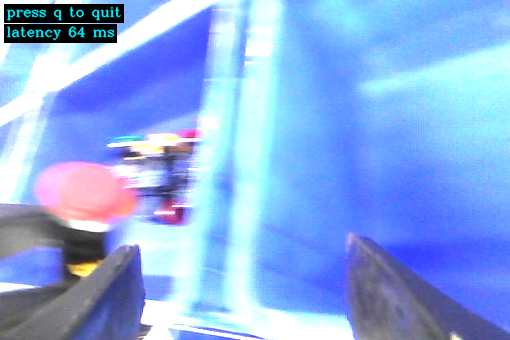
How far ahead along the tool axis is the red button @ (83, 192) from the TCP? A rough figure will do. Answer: approx. 8 centimetres
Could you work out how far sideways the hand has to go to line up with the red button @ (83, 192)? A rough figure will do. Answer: 7 centimetres left
